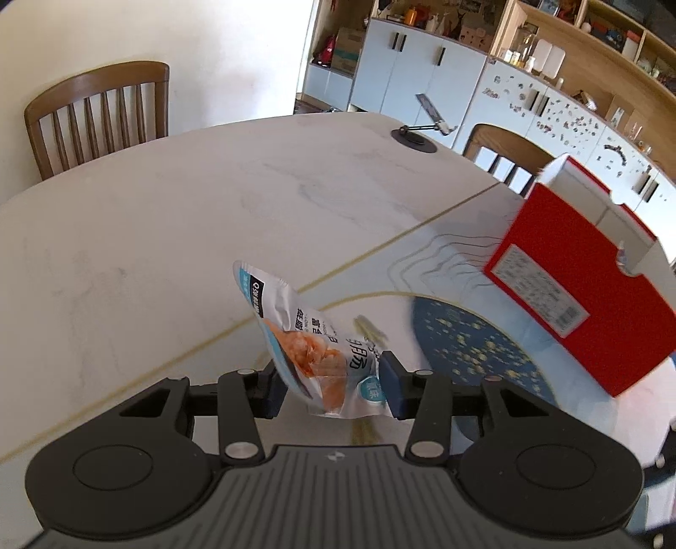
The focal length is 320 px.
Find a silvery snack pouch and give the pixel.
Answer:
(304, 342)

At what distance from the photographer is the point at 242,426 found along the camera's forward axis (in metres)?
0.068

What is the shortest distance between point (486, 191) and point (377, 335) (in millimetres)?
325

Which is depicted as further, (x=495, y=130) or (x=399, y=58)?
(x=399, y=58)

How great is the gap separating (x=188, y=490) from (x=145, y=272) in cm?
19.9

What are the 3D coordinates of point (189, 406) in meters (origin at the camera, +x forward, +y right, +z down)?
(0.083, -0.044, 0.037)

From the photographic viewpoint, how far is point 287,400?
169 mm

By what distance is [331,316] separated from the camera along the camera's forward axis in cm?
21.4

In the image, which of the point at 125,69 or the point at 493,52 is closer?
the point at 125,69

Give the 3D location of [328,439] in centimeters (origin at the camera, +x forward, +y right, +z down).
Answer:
(15.8, -0.4, 8.6)

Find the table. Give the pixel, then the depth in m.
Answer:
[169,237], 0.230 m

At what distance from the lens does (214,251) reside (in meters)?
0.230

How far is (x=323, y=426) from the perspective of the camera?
163 millimetres

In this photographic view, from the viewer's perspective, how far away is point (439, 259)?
0.281 m

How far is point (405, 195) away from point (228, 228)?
200 mm

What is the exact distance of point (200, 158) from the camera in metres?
0.314

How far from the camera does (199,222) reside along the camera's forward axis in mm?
247

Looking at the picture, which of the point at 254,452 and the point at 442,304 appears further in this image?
the point at 442,304
